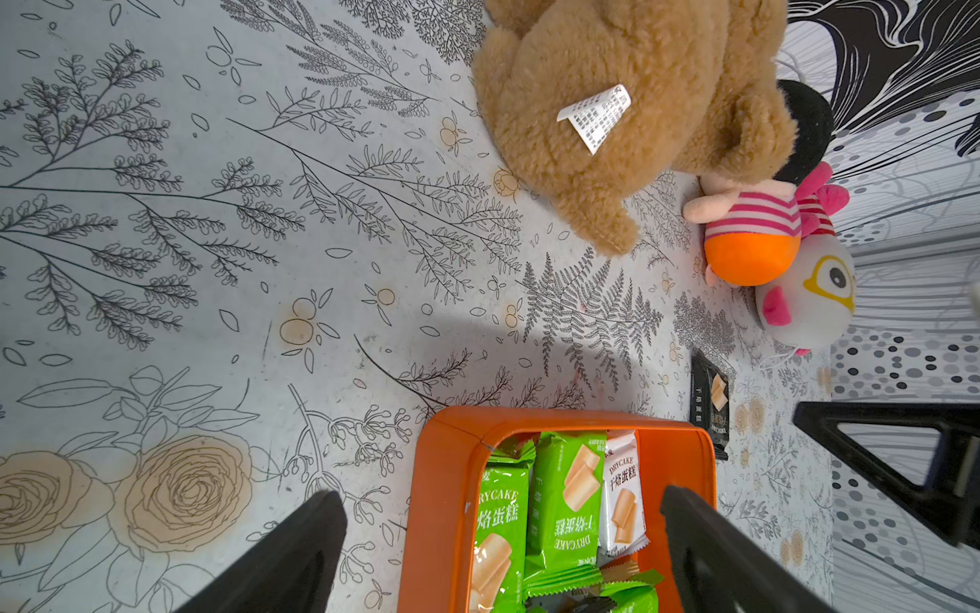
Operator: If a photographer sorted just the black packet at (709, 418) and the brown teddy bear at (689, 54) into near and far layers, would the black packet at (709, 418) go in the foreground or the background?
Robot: the background
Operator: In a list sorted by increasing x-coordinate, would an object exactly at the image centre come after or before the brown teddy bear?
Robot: before
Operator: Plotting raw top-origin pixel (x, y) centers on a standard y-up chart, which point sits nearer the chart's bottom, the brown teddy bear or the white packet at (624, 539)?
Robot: the brown teddy bear
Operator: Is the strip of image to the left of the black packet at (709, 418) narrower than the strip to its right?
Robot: no
